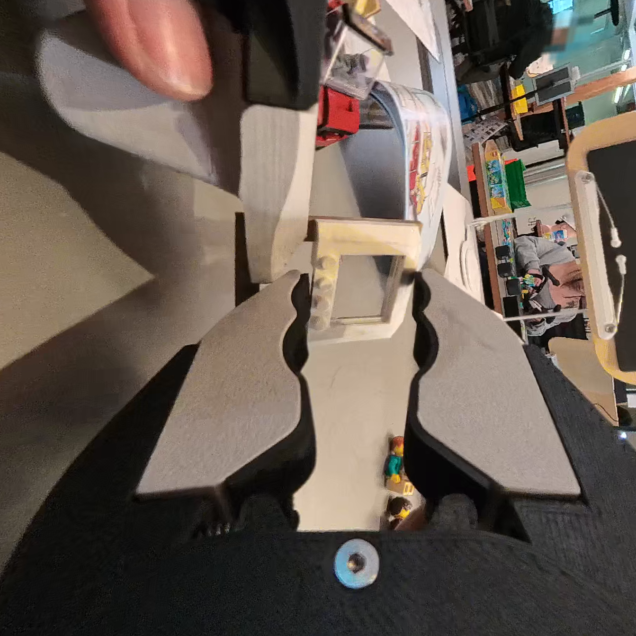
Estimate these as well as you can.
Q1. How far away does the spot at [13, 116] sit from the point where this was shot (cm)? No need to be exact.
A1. Roughly 12 centimetres.

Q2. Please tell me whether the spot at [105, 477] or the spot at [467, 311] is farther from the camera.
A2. The spot at [467, 311].

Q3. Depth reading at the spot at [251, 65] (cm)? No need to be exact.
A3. Roughly 7 centimetres.

